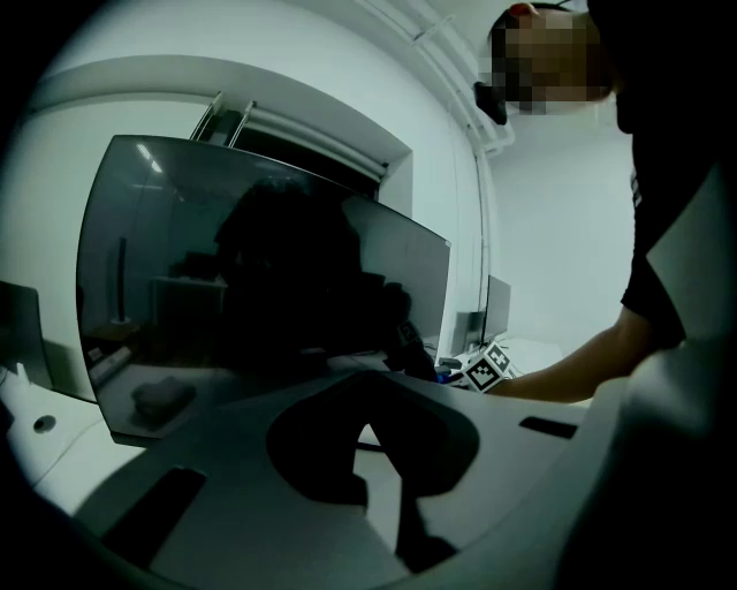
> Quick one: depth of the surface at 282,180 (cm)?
Somewhere near 17.4 cm.
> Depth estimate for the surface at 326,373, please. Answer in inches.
Looks like 9.0 in.
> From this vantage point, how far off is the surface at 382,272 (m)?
Close to 0.278 m.
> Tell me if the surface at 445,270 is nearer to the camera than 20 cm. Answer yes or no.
no
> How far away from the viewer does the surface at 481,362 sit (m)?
Roughly 0.290 m from the viewpoint.
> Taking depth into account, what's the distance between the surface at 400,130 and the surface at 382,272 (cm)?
Estimated: 83.9 cm.
